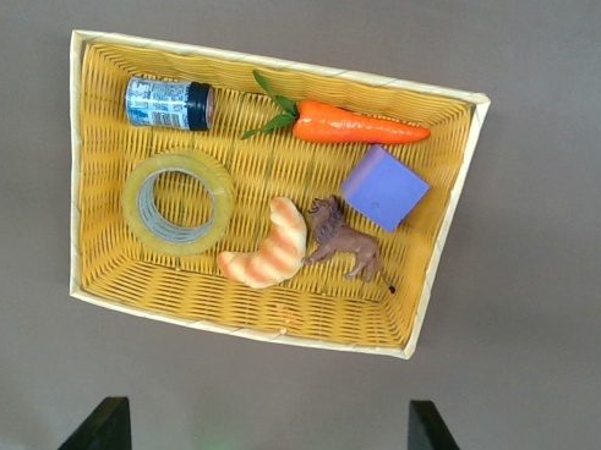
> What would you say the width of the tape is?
approximately 11.5 centimetres
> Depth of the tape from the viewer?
approximately 48.8 centimetres
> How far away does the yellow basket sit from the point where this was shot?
approximately 42.9 centimetres
